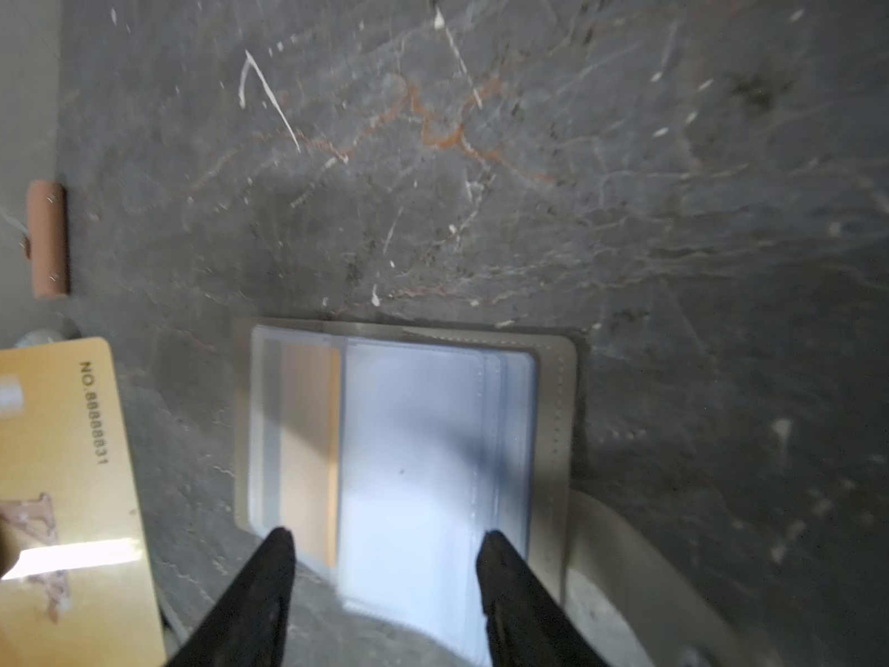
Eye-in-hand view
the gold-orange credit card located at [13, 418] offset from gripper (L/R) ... 0.10 m to the left
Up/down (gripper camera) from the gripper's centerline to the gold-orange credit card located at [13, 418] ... up
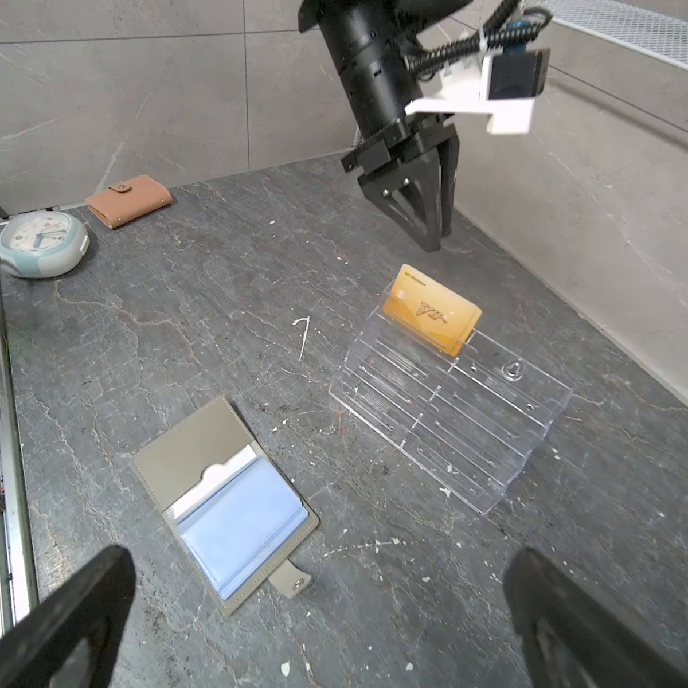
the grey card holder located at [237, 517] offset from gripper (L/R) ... 0.08 m to the left
